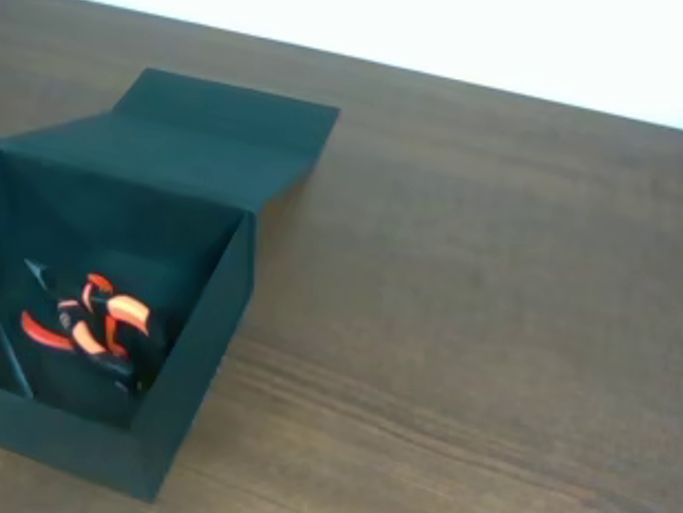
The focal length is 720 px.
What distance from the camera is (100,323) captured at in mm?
465

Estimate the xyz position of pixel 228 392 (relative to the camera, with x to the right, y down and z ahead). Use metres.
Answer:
(-0.075, 0.090, 0.466)

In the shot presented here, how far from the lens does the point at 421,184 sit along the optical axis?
0.634 metres

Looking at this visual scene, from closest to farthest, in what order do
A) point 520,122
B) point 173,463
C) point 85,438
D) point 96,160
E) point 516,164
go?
1. point 85,438
2. point 173,463
3. point 96,160
4. point 516,164
5. point 520,122

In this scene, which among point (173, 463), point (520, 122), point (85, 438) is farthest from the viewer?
point (520, 122)

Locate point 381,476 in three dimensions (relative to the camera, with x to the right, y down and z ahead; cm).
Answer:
(2.3, 13.4, 43.9)

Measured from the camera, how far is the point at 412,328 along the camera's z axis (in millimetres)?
523

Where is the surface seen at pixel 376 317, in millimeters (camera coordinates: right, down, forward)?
(24, 44, 527)

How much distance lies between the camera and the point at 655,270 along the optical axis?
592 millimetres

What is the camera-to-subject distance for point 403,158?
2.161 feet

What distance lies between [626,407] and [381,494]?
179 mm

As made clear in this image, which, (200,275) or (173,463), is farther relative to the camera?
(200,275)

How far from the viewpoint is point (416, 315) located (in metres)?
0.531

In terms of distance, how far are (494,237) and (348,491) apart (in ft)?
0.845

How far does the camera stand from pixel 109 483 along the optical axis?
403 mm

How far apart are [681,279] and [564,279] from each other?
0.295 feet

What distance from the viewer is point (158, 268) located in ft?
1.724

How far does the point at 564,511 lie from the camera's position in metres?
0.439

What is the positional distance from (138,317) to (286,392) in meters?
0.109

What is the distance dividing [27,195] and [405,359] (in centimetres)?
30.1

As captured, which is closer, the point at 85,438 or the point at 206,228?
the point at 85,438

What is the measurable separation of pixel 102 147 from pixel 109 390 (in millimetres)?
198

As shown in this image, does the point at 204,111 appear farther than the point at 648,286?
Yes
